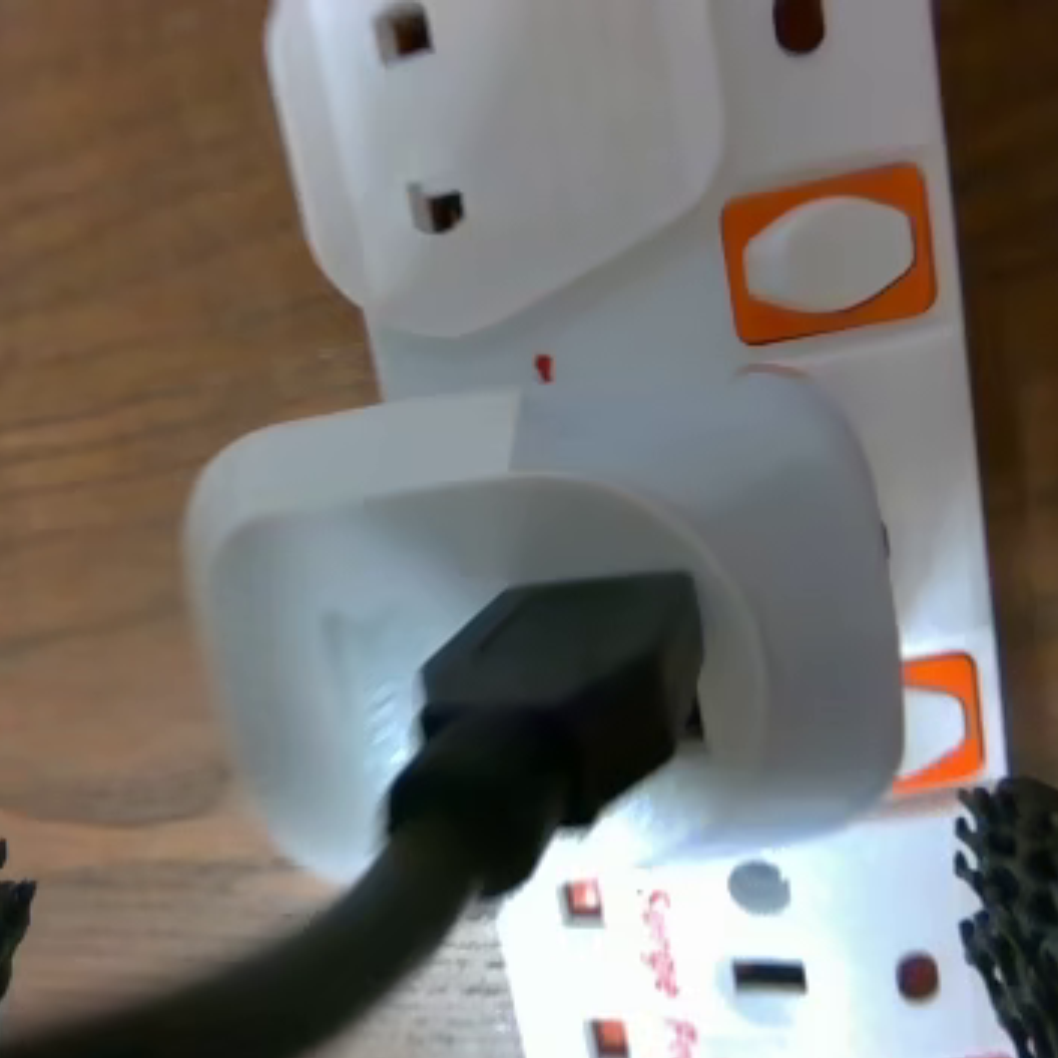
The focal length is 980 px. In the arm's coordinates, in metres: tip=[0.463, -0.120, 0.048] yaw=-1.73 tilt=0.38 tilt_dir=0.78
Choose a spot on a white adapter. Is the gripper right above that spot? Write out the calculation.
White adapter: pixel (341, 662)
Where the gripper would land: (568, 689)
Error right in the picture ≈ -0.011 m
Error up in the picture ≈ 0.023 m
Picture right, in the arm's axes = (cos(yaw), sin(yaw)) = (cos(-1.73), sin(-1.73)) = (-0.159, -0.987)
Picture up, in the arm's axes = (-sin(yaw), cos(yaw)) = (0.987, -0.159)
Move = error right * picture right + error up * picture up = -0.011 * (-0.159, -0.987) + 0.023 * (0.987, -0.159) = (0.024, 0.007) m
Goal = tip + move = (0.463, -0.120) + (0.024, 0.007) = (0.487, -0.113) m
Length of the move = sqrt(0.024^2 + 0.007^2) = 0.025 m
Lined up (within 0.02 m)? 0.025 >= 0.02, so no
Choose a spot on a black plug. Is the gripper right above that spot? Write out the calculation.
Black plug: pixel (569, 677)
Where the gripper would land: (568, 689)
Error right in the picture ≈ 0.016 m
Error up in the picture ≈ 0.034 m
Picture right, in the arm's axes = (cos(yaw), sin(yaw)) = (cos(-1.73), sin(-1.73)) = (-0.159, -0.987)
Picture up, in the arm's axes = (-sin(yaw), cos(yaw)) = (0.987, -0.159)
Move = error right * picture right + error up * picture up = 0.016 * (-0.159, -0.987) + 0.034 * (0.987, -0.159) = (0.031, -0.021) m
Goal = tip + move = (0.463, -0.120) + (0.031, -0.021) = (0.494, -0.141) m
Length of the move = sqrt(0.031^2 + (-0.021)^2) = 0.037 m
Lined up (within 0.02 m)? 0.037 >= 0.02, so no
